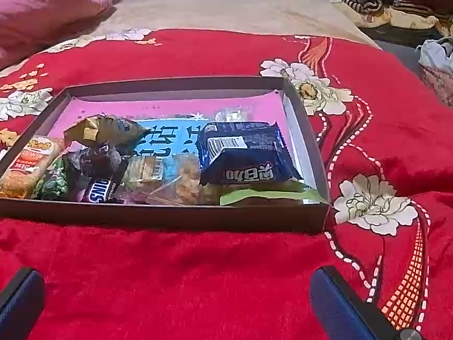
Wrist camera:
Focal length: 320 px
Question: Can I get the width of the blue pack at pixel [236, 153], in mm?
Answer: 65 mm wide.

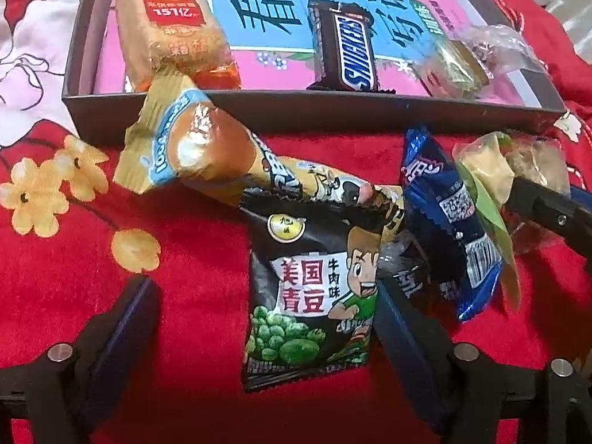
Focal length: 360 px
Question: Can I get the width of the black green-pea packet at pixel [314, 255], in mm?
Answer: 40 mm wide.

